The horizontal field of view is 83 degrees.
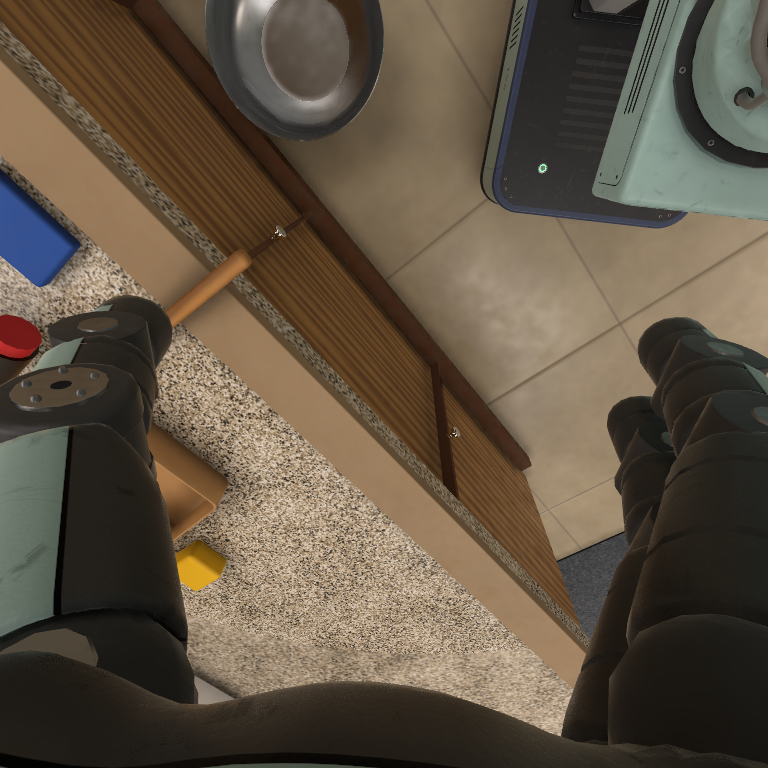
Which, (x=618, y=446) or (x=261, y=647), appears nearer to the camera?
(x=618, y=446)

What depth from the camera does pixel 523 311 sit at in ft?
4.727

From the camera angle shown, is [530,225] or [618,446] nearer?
[618,446]

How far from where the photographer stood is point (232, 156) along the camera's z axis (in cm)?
107.4

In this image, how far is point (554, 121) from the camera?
962mm

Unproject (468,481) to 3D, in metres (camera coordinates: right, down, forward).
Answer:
(0.221, 0.255, 1.137)

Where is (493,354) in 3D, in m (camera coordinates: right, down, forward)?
(0.384, -0.103, 1.520)

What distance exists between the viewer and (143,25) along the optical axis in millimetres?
1087

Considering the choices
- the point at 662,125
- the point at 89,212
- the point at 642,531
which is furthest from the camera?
the point at 89,212

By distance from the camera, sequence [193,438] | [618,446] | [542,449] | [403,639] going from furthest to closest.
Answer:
1. [542,449]
2. [403,639]
3. [193,438]
4. [618,446]

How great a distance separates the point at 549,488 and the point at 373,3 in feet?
5.549

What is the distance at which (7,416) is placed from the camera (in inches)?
3.13

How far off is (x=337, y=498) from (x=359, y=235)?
0.970 meters

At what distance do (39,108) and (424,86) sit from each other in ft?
3.394

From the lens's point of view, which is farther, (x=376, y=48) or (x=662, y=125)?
(x=376, y=48)

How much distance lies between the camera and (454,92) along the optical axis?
116.0 centimetres

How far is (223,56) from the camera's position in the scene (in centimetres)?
107.3

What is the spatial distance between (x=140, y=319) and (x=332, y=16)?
51.95 inches

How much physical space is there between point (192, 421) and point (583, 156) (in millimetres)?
1003

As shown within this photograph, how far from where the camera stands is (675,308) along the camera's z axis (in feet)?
4.637

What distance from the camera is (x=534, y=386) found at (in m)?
1.574

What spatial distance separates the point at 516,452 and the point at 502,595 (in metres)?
1.027

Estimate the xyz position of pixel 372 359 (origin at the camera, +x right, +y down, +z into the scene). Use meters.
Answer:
(-0.028, -0.060, 1.067)
